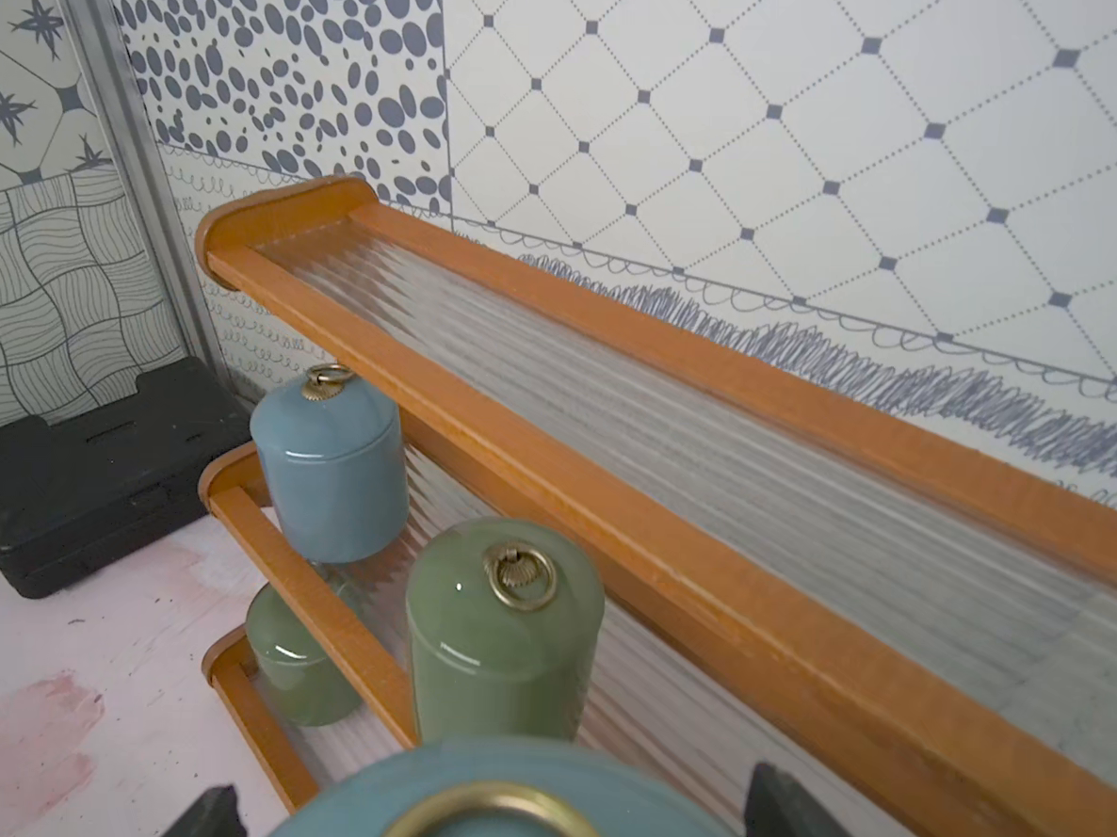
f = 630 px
width of the canister located at (326,420) in scene - 2.8 inches
the black plastic case located at (81,487) z distance from camera - 21.4 inches
spatial distance the black plastic case located at (81,487) to the canister located at (326,420) - 14.2 inches
